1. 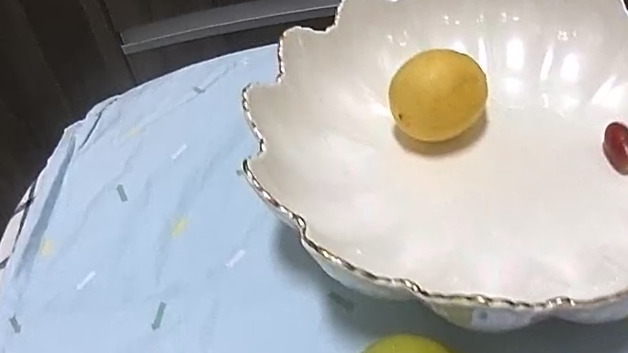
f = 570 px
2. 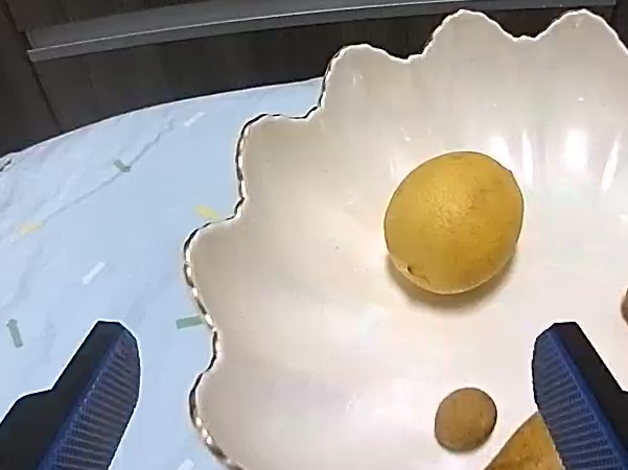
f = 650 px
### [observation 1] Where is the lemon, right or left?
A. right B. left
A

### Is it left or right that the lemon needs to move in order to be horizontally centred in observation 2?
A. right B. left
B

